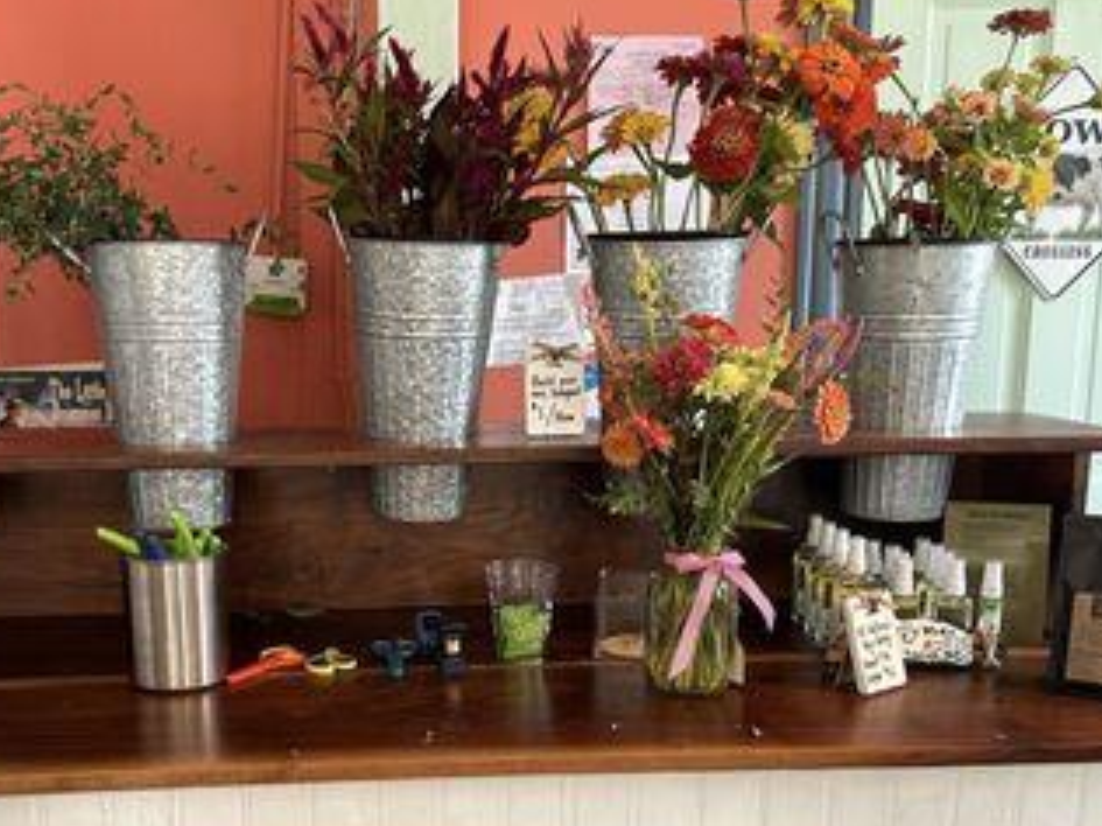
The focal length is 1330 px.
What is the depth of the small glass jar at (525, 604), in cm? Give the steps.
Opposite edges: (520, 557), (520, 664)
Real span: about 13.4 cm
Span in pixels = 664 - 557 = 107 px
Distance = focal length * real span / span in pixels = 1330 * 13.4 / 107 = 166.6 cm
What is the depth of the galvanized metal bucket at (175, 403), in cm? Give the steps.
Opposite edges: (157, 241), (157, 529)
Real span: about 33.8 cm
Span in pixels = 529 - 241 = 288 px
Distance = focal length * real span / span in pixels = 1330 * 33.8 / 288 = 156.1 cm
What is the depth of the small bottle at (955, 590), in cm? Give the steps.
Opposite edges: (952, 552), (952, 625)
Real span: about 8.9 cm
Span in pixels = 625 - 552 = 73 px
Distance = focal length * real span / span in pixels = 1330 * 8.9 / 73 = 162.2 cm
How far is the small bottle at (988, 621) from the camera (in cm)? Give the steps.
Opposite edges: (994, 560), (984, 669)
Real span: about 13.3 cm
Span in pixels = sqrt((994 - 984)^2 + (669 - 560)^2) = 109 px
Distance = focal length * real span / span in pixels = 1330 * 13.3 / 109 = 162.3 cm
